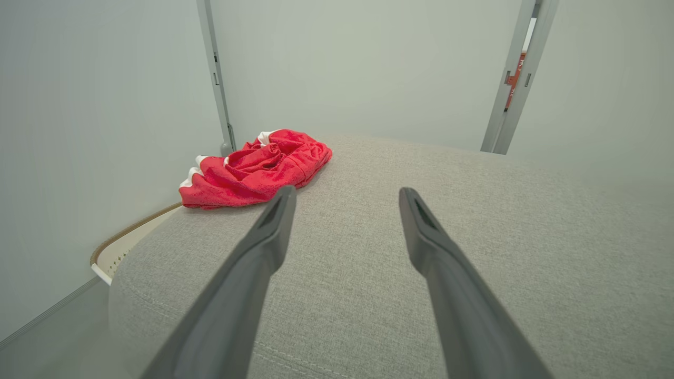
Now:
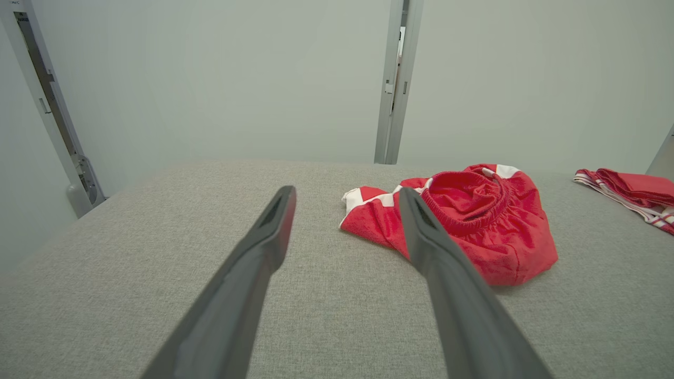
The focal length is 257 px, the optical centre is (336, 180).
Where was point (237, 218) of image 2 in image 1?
[369, 174]
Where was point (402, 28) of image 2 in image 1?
[533, 19]
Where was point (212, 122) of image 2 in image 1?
[331, 104]
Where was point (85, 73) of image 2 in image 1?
[239, 57]
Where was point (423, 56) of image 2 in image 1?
[554, 47]
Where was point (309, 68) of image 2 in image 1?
[428, 57]
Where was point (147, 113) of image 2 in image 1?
[280, 93]
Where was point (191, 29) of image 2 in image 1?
[327, 21]
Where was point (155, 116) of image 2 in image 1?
[286, 95]
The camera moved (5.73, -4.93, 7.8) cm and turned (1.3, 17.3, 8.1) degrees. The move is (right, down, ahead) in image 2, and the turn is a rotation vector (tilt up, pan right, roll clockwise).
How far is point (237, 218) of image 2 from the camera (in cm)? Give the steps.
Same point in image 1: (369, 174)
Lens distortion: small
With the camera's turn undone = (369, 174) rotated by (-1.3, -17.3, -8.1) degrees = (290, 181)
Parallax in x = 290 - 237 = 53 px
Pixels from centre = 290 - 336 = -46 px
Depth = (focal length · move right - pixels from centre · move ahead) / parallax = (257 · 5.73 - (-46) · 7.8) / 53 = (1472.61 - (-358.8)) / 53 = 1831.41 / 53 = 34.6 cm
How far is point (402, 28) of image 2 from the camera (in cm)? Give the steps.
Same point in image 1: (533, 19)
Lens distortion: too large to triangulate
Estimated depth ≈ 68.5 cm
